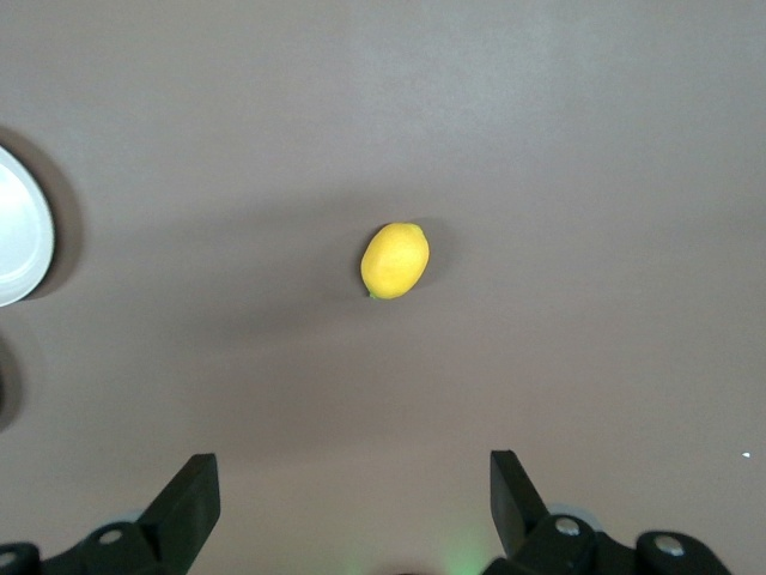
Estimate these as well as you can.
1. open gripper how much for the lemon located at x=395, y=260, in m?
Roughly 0.062 m.
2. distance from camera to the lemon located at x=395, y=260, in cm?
About 46.9 cm from the camera.
